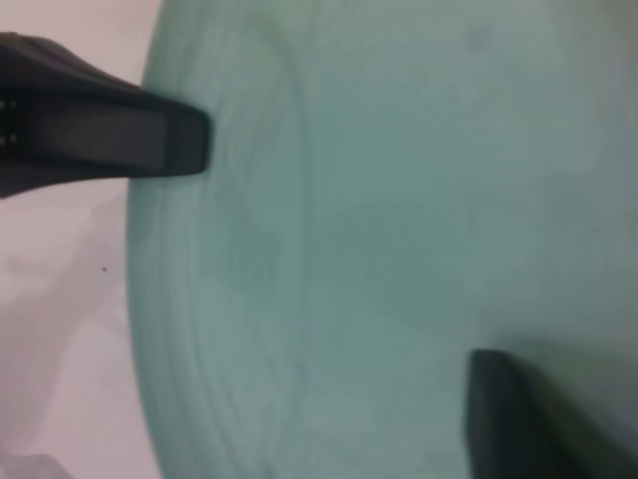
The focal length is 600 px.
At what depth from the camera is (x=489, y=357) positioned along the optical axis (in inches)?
4.70

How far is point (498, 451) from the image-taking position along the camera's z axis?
0.089 m

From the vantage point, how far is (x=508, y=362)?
4.61 inches

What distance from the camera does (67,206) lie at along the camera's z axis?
0.464 meters

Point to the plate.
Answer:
[399, 249]

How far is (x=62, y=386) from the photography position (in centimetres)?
42.1
